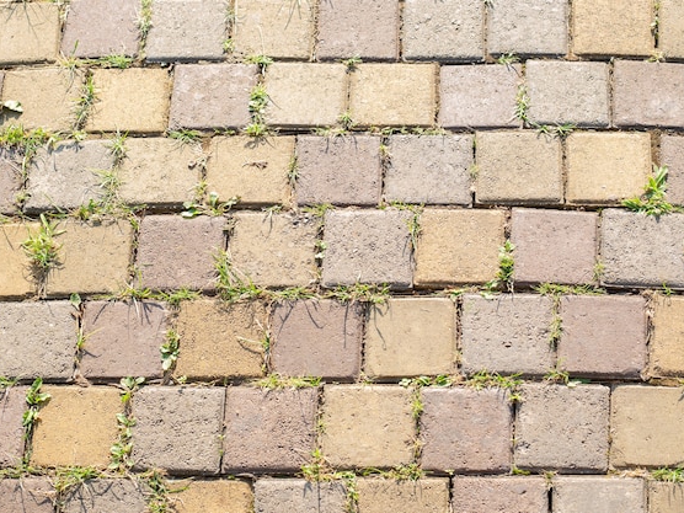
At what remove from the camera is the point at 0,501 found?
2487mm

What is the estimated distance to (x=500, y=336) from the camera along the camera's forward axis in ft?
8.23

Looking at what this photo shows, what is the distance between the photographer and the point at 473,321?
2525mm

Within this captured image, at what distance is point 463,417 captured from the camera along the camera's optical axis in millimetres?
2457

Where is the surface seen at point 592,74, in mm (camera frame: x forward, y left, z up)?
(2743, -964, 701)

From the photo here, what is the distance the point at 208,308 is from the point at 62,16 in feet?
4.52

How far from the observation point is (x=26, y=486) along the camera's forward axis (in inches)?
98.2

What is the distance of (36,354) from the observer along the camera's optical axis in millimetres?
2582

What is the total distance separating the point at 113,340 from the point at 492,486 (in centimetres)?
142

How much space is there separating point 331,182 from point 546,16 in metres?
1.09

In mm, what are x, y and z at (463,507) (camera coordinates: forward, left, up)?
(2409, -409, -847)

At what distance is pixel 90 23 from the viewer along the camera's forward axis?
290 cm

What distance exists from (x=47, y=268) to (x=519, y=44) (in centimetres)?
198

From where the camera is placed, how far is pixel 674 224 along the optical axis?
2591mm

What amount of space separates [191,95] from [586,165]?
1.53 metres

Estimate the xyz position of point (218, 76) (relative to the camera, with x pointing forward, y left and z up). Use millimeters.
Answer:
(2798, 482, 701)

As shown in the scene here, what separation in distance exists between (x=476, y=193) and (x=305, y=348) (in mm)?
844

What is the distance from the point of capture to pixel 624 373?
8.16ft
